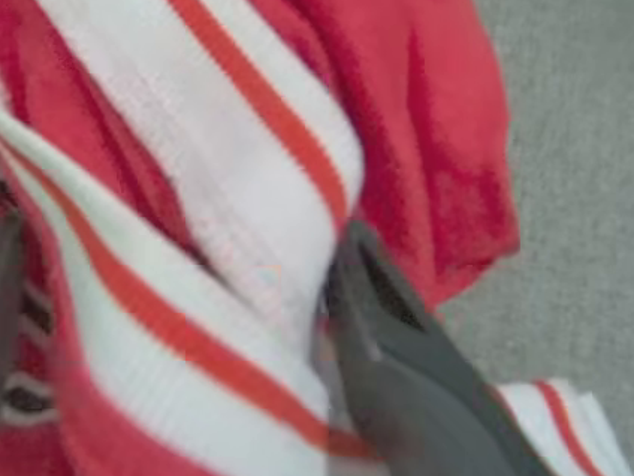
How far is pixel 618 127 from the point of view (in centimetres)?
18.2

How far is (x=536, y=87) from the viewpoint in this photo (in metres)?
0.180

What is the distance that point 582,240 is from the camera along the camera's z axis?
0.173 meters

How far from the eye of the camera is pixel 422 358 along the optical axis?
8.5 cm

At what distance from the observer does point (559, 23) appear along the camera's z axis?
0.186 metres

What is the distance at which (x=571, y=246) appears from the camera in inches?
6.76

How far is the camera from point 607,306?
17.0 centimetres

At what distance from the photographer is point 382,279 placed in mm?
94

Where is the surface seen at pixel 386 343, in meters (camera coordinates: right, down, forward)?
(0.007, 0.011, 0.086)

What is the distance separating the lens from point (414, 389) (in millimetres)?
82
